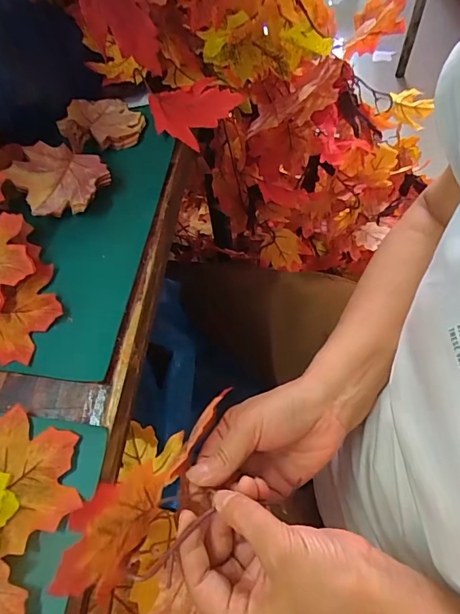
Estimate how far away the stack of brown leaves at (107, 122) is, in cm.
43.9
